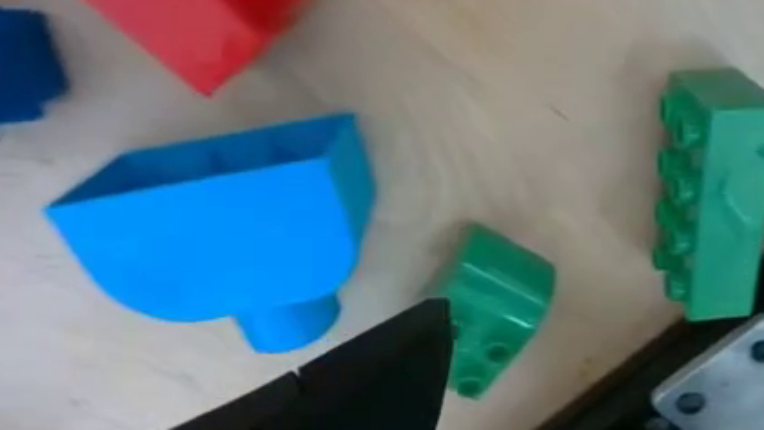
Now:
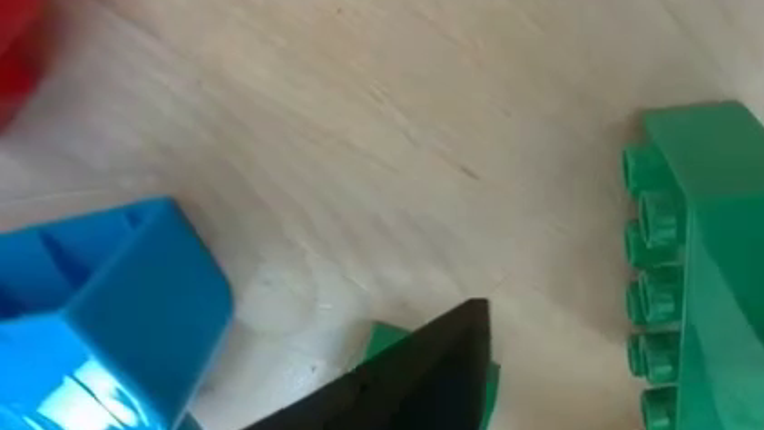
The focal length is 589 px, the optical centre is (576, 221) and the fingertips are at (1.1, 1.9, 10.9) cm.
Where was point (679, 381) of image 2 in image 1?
[696, 253]
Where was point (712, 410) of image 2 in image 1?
[716, 278]
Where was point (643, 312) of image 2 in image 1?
[673, 200]
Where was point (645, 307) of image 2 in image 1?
[675, 196]
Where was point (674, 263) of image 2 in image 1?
[694, 166]
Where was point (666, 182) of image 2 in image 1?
[691, 105]
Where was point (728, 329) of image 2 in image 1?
[730, 209]
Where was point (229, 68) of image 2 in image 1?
[416, 27]
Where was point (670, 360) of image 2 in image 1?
[690, 238]
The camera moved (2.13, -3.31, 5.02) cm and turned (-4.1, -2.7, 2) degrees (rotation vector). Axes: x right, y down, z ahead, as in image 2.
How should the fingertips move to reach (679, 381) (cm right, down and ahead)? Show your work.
Same point in image 1: (696, 253)
Lens distortion: small
With the camera's turn undone = (696, 253) rotated by (4.1, 2.7, -2) degrees = (725, 206)
Shift in y = 206 - 381 = -175 px
Pixels from centre = 206 - 221 = -15 px
Depth = (focal length * move down - pixels from centre * move ahead) / shift = (589 * (-3.31) - (-15) * 5.02) / (-175) = (-1949.59 - (-75.3)) / (-175) = -1874.29 / (-175) = 10.7 cm
Right of the camera = (x - centre x) * depth / focal length = (679 - 576) * 10.7 / 589 = 1.9 cm
Down from the camera = (y - centre y) * depth / focal length = (381 - 221) * 10.7 / 589 = 2.9 cm
Offset = (right, down, depth) - fingertips = (1.9, 2.9, 10.7) - (1.1, 1.9, 10.9) = (0.8, 1.0, -0.2) cm
Between the fingers? yes
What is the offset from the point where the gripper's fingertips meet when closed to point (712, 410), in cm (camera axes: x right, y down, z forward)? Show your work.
Same point in image 1: (716, 278)
Lens distortion: small
With the camera's turn undone = (716, 278) rotated by (4.1, 2.7, -2) degrees = (746, 231)
Shift in y = 231 - 410 = -179 px
Pixels from centre = 231 - 221 = 10 px
Depth = (focal length * move down - pixels from centre * move ahead) / shift = (589 * (-3.31) - 10 * 5.02) / (-179) = (-1949.59 - 50.2) / (-179) = -1999.79 / (-179) = 11.2 cm
Right of the camera = (x - centre x) * depth / focal length = (712 - 576) * 11.2 / 589 = 2.6 cm
Down from the camera = (y - centre y) * depth / focal length = (410 - 221) * 11.2 / 589 = 3.6 cm
Offset = (right, down, depth) - fingertips = (2.6, 3.6, 11.2) - (1.1, 1.9, 10.9) = (1.5, 1.7, 0.3) cm
Between the fingers? maybe
